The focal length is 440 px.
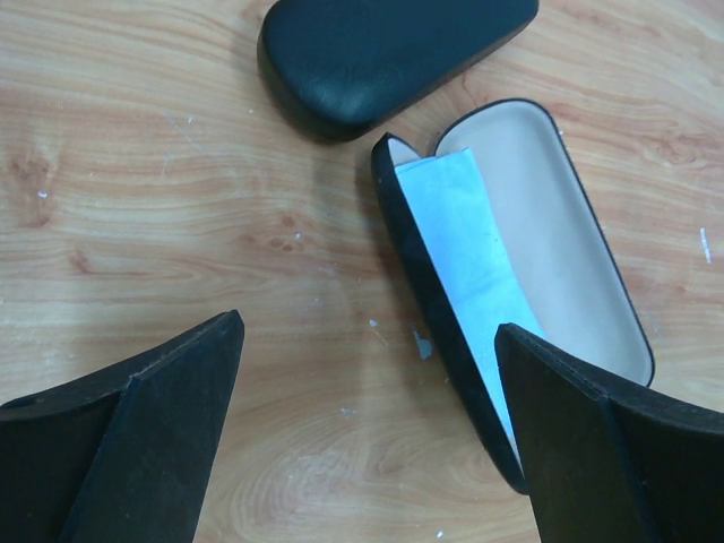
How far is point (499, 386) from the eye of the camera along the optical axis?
0.177 metres

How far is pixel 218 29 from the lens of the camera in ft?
0.612

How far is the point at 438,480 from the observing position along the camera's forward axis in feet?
0.673

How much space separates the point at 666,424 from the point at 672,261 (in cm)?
28.8

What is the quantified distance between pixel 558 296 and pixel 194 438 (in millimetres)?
178

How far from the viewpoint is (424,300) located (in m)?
0.166

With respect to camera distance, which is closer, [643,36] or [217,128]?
[217,128]

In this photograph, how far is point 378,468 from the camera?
19.3 cm

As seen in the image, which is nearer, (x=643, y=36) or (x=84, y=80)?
(x=84, y=80)

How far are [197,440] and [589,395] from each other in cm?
9.5

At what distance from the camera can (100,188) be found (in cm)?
16.1

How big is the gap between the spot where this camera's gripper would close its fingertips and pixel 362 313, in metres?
0.050

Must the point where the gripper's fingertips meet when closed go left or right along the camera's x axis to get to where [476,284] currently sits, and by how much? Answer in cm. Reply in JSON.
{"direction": "right", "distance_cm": 5.1}

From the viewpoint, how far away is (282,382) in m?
0.181

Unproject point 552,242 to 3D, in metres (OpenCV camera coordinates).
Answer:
(0.090, -0.016, 0.215)

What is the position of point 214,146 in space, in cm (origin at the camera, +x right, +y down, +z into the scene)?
(-6.3, -5.3, 18.0)

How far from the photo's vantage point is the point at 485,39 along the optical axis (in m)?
0.205

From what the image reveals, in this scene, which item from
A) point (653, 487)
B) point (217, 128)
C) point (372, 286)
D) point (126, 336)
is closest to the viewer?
point (653, 487)

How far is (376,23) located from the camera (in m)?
0.180

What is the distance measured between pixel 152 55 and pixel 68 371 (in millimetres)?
124

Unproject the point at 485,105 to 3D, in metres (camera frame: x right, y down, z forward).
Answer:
(0.054, -0.079, 0.205)

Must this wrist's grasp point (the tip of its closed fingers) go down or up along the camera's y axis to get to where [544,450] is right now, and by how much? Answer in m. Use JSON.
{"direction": "down", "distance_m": 0.025}

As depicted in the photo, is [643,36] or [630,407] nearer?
[630,407]

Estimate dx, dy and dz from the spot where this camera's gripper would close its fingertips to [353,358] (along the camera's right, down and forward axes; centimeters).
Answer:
(-0.6, 1.8, 4.5)

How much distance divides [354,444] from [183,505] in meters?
0.094

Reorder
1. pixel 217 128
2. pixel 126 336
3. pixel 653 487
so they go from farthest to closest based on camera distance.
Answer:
pixel 217 128
pixel 126 336
pixel 653 487

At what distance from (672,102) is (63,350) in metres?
0.404
